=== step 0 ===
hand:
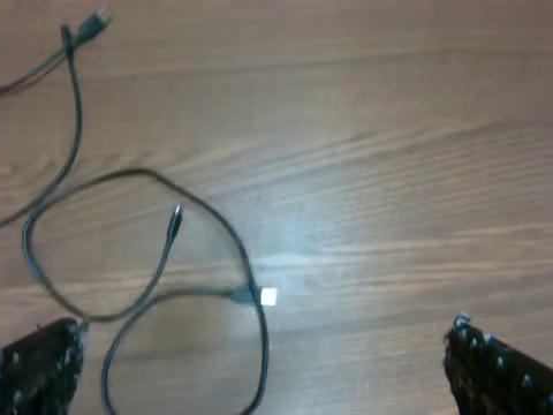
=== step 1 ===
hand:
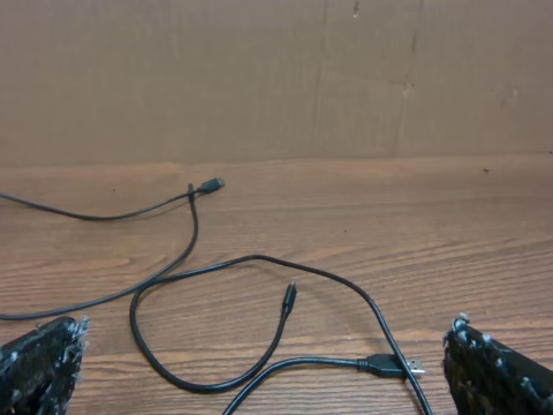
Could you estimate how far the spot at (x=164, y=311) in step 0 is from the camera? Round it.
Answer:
0.35 m
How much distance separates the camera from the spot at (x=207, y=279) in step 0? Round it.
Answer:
0.36 m
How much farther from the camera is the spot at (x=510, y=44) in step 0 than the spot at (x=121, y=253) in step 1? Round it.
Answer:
0.07 m
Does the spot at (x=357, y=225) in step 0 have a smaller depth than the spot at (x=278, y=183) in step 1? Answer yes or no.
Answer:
yes
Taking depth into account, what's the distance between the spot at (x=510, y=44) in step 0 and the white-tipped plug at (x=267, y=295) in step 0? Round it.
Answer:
0.42 m
